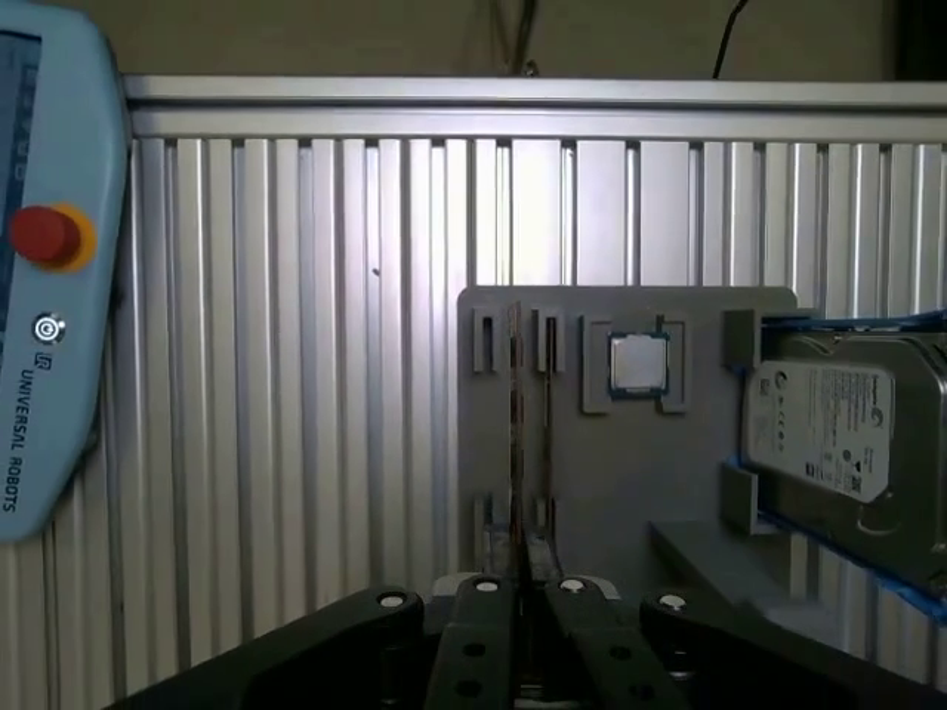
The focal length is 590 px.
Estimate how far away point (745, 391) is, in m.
0.346
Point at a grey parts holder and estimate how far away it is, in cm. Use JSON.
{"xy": [622, 474], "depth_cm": 35.2}
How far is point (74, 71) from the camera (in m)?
0.309
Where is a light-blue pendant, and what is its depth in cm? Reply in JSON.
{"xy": [45, 296], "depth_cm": 31.4}
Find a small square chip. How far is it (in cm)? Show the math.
Location: (637, 360)
Edges: (639, 335), (639, 395)
Size in pixels = 395 - 335 = 60 px
Actual size ~ 3.5 cm
Depth = focal length * actual size / size in pixels = 590 * 3.5 / 60 = 34.4 cm
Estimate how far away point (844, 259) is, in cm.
36.0
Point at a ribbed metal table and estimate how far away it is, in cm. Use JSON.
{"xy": [298, 372], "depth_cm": 35.3}
